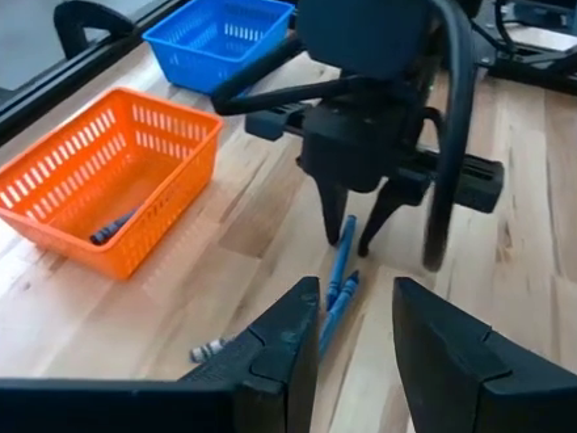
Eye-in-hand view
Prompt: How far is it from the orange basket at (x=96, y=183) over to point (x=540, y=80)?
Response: 52.1 cm

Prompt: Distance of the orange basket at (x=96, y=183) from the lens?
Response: 38.1 cm

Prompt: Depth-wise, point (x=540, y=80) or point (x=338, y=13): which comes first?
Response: Point (x=338, y=13)

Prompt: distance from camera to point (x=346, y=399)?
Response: 26.2 cm

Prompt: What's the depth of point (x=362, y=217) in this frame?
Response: 36.6 cm

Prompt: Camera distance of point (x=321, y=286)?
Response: 31.8 cm

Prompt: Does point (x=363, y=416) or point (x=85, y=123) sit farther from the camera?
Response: Point (x=85, y=123)

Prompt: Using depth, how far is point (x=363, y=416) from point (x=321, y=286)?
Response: 9.7 cm

